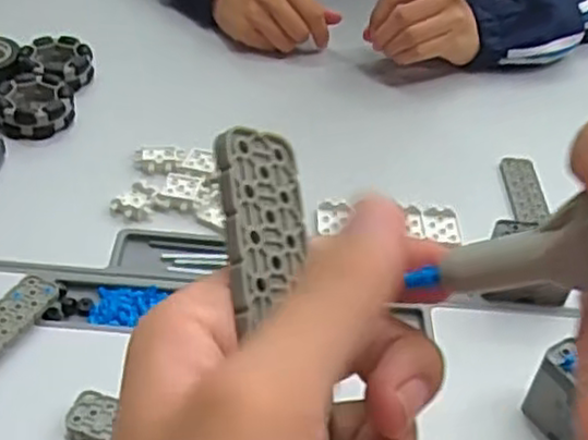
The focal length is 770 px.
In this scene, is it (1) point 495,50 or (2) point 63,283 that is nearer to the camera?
(2) point 63,283

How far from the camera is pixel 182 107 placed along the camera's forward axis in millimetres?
648

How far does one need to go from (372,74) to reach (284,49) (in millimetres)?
84

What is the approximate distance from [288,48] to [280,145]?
506 mm

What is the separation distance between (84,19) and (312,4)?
21.3 cm

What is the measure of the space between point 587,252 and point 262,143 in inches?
3.46

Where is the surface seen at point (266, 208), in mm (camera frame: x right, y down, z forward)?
(-7, -3, 205)

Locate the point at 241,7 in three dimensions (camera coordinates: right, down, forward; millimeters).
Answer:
(-47, -192, 689)

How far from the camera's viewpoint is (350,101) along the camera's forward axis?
682mm

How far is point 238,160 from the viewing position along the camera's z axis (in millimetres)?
202

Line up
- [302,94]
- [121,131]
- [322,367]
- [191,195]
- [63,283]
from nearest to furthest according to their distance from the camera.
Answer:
[322,367] < [63,283] < [191,195] < [121,131] < [302,94]

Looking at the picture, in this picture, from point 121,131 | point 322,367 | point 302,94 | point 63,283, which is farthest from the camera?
point 302,94

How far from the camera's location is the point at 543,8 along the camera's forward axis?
726mm

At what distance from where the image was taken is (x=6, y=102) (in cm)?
57.3

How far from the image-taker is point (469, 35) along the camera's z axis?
2.228 feet

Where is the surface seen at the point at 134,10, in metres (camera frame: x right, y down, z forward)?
(-0.153, -0.202, 0.731)

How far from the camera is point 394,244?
0.18 metres

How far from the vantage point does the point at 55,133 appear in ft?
1.94

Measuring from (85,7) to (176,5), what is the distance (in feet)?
0.29

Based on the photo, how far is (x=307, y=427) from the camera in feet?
0.47

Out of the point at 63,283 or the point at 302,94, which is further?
the point at 302,94

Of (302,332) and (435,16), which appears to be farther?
(435,16)
